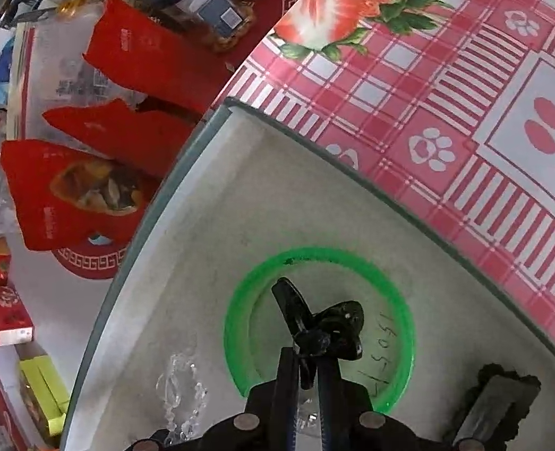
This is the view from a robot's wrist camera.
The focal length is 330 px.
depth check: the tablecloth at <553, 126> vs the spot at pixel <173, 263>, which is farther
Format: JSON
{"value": "spot at pixel <173, 263>"}
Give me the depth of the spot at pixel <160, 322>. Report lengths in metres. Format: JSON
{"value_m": 0.163}
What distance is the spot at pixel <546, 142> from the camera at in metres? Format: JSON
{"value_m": 0.099}
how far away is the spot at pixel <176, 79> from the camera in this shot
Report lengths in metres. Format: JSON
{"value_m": 0.319}
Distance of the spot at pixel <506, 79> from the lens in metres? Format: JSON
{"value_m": 0.108}
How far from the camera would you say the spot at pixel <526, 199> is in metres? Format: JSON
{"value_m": 0.101}
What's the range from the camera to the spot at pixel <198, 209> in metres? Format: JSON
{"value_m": 0.147}
